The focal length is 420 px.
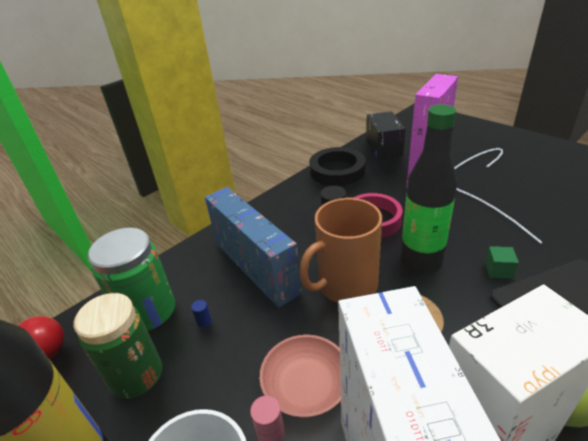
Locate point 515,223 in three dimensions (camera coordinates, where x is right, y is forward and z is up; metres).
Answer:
(0.348, 0.662, -0.005)

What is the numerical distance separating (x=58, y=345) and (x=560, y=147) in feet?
3.039

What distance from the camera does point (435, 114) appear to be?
0.470m

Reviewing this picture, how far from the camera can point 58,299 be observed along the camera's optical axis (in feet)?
5.403

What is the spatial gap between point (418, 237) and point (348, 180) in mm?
254

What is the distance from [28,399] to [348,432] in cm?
26.6

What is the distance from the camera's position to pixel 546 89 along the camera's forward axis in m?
2.080

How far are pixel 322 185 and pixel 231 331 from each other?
356 millimetres

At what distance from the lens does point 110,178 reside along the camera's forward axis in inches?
93.36

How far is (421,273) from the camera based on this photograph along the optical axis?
23.40 inches

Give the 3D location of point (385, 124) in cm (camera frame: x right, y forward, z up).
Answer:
(18.2, 84.0, 19.1)

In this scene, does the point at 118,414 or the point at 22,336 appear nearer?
the point at 22,336

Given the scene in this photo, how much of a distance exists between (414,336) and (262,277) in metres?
0.305

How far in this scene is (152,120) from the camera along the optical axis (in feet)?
5.149

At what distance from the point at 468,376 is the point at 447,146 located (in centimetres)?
27.5

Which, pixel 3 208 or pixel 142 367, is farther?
pixel 3 208

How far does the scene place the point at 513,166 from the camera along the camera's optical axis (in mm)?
794

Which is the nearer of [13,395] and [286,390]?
[13,395]

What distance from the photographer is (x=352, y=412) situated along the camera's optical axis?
0.348 metres

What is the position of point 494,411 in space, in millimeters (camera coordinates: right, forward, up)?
(141, 296, -134)

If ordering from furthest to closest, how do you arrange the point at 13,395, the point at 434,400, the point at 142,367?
the point at 142,367, the point at 13,395, the point at 434,400

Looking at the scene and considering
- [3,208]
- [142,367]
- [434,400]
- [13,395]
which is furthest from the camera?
[3,208]

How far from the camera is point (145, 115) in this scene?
158.7cm
